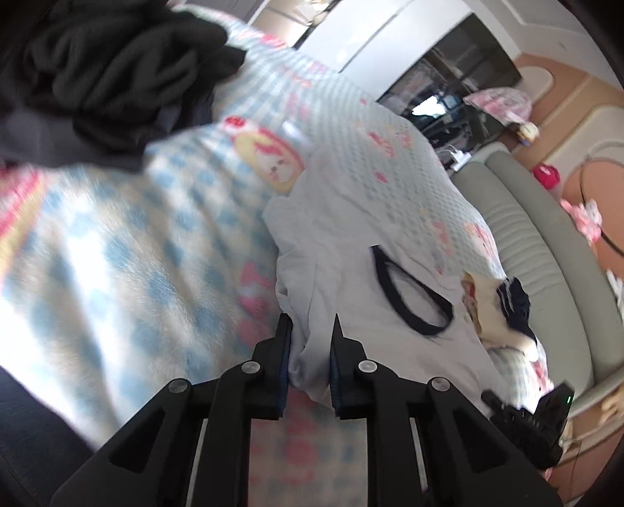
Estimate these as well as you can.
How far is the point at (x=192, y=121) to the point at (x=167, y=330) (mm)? 234 millimeters.
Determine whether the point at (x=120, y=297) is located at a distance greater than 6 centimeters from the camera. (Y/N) Y.
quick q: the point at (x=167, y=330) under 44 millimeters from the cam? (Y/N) N.
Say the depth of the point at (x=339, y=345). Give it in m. 0.095 meters.
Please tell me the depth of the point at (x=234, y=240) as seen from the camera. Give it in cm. 17.1 centimeters.
